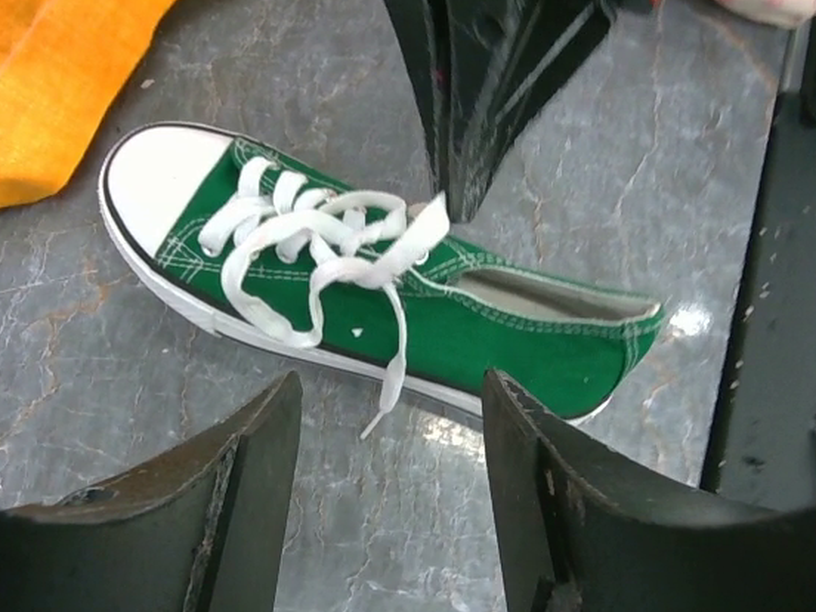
[request] A lid slides in horizontally and hides the white toe cap located at x=160, y=163 only after hiding the green canvas sneaker located at x=294, y=263. From which side of the image does it enter: left or right?
[reply] right
[request] If a pointer landed on the green canvas sneaker located at x=294, y=263 when it was meant for the white toe cap located at x=160, y=163, which direction would correct it, right or left?
[reply] left
